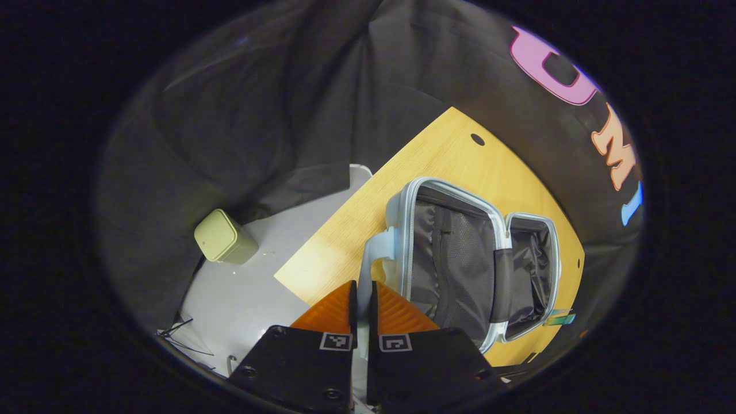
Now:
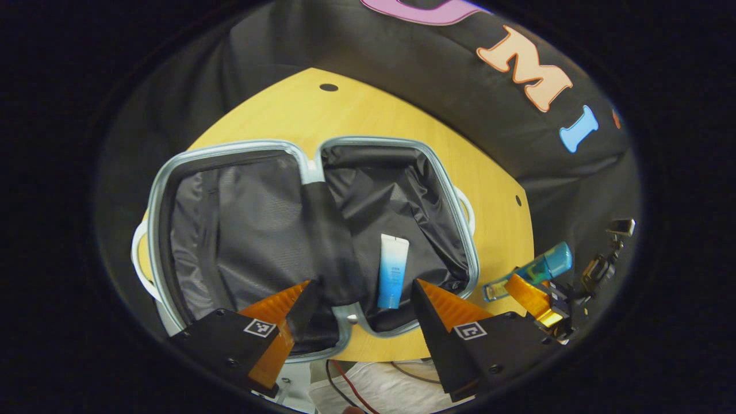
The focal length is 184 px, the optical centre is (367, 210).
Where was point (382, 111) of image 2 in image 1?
[516, 175]
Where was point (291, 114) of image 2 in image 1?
[464, 165]
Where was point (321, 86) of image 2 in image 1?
[471, 136]
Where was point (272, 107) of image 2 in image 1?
[446, 151]
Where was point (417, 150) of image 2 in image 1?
[545, 224]
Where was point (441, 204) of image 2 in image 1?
[548, 266]
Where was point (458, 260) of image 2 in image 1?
[543, 302]
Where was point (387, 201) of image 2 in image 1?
[522, 259]
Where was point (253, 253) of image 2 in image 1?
[466, 291]
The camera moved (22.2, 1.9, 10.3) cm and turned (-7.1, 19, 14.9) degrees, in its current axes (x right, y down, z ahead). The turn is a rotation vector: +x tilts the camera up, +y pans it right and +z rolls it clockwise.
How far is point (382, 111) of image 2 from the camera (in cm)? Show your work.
Match in image 1: (516, 175)
Lens distortion: too large to triangulate
Depth ≈ 44.7 cm
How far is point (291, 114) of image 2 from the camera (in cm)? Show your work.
Match in image 1: (464, 165)
Lens distortion: too large to triangulate
Depth ≈ 33.0 cm
